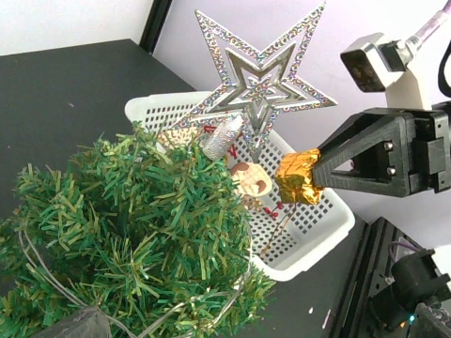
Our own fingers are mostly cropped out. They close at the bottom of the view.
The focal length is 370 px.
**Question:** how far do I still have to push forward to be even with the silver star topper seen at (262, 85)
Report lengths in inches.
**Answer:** 4.7 inches

